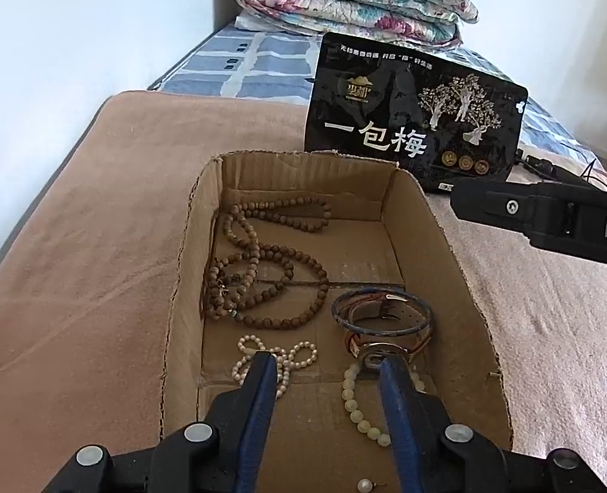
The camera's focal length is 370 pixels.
The camera sees the shallow cardboard box seen at [182, 281] at a depth of 20.0 cm.
From the single pearl earring seen at [364, 486] to the shallow cardboard box seen at [182, 281] it is 15.5 cm.
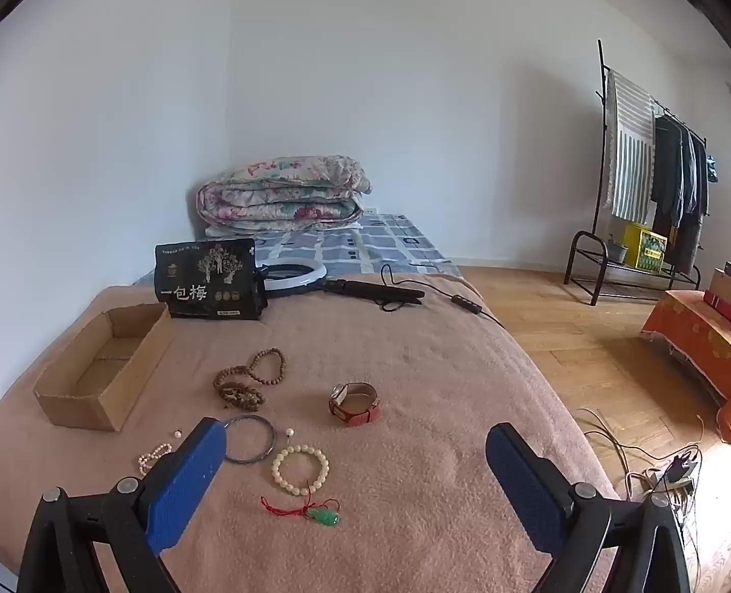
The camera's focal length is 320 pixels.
The camera sees the green pendant seen at [325, 516] at a depth of 22.7 cm.
From the green pendant seen at [325, 516] to the watch seen at [354, 403] it is 15.2 cm.
